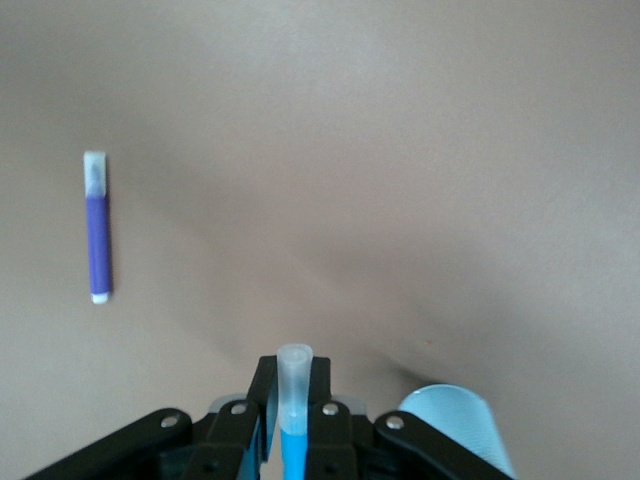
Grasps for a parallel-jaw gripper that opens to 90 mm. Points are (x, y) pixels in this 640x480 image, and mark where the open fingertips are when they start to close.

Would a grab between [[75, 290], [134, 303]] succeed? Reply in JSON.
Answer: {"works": false, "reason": "off_balance"}

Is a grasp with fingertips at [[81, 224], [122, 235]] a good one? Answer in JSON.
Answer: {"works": true}

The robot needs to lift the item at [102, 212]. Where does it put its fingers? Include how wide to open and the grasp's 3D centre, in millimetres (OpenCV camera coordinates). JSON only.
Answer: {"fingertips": [[83, 226], [119, 231]], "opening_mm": 36, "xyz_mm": [-196, -11, 341]}

